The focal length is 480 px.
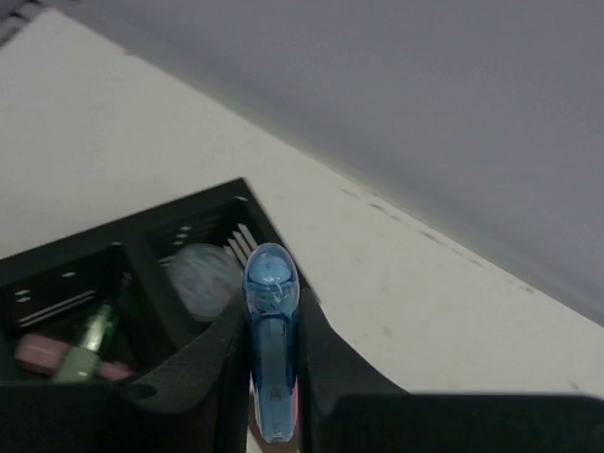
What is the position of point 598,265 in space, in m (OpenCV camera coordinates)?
(0.381, 0.051, 0.610)

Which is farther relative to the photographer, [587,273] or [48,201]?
[587,273]

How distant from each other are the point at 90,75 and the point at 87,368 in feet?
1.02

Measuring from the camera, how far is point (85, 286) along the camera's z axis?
0.32 metres

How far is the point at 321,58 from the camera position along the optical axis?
0.51 meters

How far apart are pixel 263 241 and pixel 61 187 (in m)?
0.21

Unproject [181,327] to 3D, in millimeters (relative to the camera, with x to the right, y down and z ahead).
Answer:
(-71, 59, 278)

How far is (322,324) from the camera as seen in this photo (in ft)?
0.38

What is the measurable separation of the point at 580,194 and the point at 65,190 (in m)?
0.53

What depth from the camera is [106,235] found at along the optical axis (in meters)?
0.28

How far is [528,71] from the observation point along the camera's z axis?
0.45 metres

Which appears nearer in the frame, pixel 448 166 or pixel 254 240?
pixel 254 240

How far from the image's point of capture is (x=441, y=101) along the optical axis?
0.50m

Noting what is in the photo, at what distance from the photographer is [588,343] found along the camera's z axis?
613 mm

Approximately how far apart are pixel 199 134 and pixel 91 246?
10.25 inches

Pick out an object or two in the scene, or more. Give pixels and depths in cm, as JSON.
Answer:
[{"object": "short blue stick", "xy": [269, 343], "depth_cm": 11.7}, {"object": "black organiser box", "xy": [47, 262], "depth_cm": 26.3}, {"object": "pink stick", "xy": [39, 351], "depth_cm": 32.4}, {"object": "green stick", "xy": [89, 344], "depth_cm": 33.3}]

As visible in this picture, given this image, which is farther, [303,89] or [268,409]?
[303,89]

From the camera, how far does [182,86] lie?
1.759 feet
